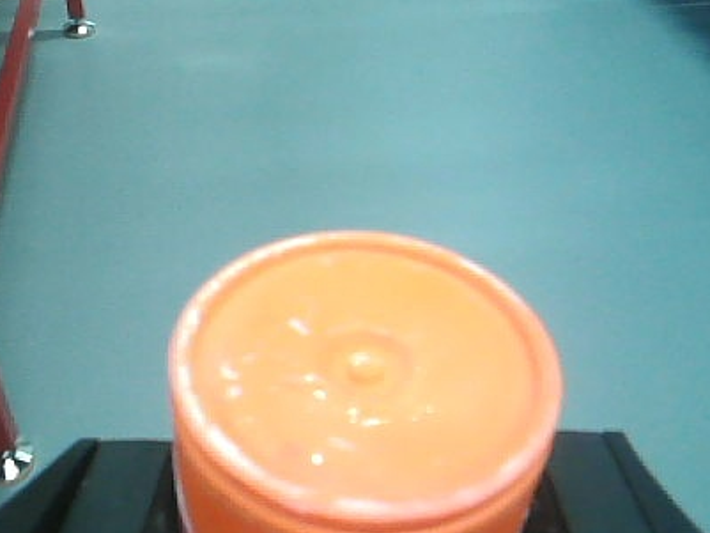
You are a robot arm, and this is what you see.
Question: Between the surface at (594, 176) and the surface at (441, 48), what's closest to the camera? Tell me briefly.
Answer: The surface at (594, 176) is in front.

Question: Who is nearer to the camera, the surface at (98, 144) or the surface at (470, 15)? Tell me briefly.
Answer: It's the surface at (98, 144).

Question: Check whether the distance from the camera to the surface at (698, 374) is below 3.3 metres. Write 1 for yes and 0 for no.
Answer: 1

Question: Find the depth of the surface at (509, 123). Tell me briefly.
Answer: About 2.06 metres from the camera.

